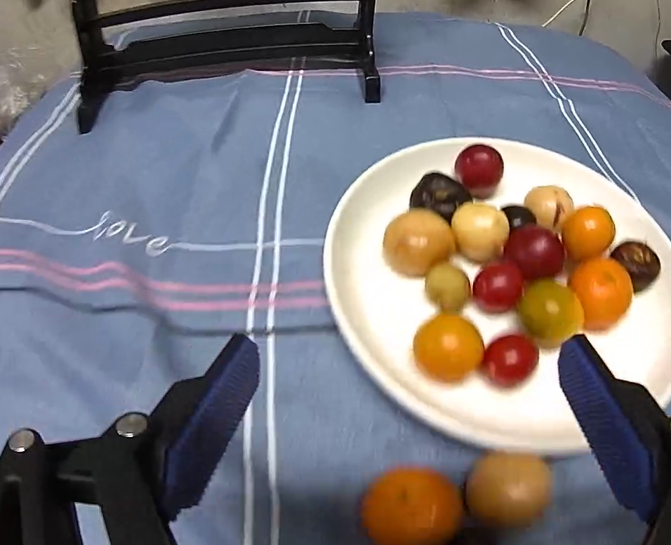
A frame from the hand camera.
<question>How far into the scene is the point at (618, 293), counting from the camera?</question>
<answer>223 mm</answer>
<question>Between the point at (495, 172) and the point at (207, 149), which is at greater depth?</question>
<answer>The point at (207, 149)</answer>
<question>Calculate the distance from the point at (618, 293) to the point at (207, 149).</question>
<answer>347 mm</answer>
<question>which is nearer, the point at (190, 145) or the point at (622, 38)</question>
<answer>The point at (190, 145)</answer>
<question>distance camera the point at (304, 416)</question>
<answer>230 mm</answer>
